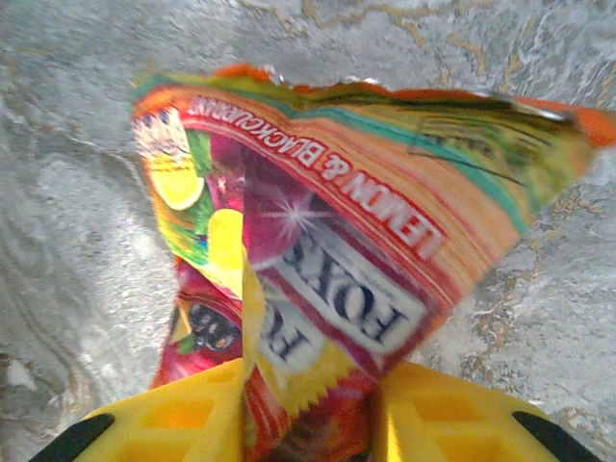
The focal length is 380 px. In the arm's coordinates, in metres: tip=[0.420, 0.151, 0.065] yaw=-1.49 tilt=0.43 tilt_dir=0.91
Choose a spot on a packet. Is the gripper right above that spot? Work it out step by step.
Packet: at (371, 199)
Where the gripper would land: (313, 373)
Error right in the image: about 0.018 m
Error up in the image: about 0.045 m
Image right, in the arm's axes = (cos(yaw), sin(yaw)) = (cos(-1.49), sin(-1.49)) = (0.081, -0.997)
Image up, in the arm's axes = (-sin(yaw), cos(yaw)) = (0.997, 0.081)
Move = error right * image right + error up * image up = 0.018 * (0.081, -0.997) + 0.045 * (0.997, 0.081) = (0.046, -0.014) m
Target = tip + move = (0.420, 0.151) + (0.046, -0.014) = (0.466, 0.137) m
Length of the move = sqrt(0.046^2 + (-0.014)^2) = 0.048 m
Lined up (within 0.02 m)? 0.048 >= 0.02, so no
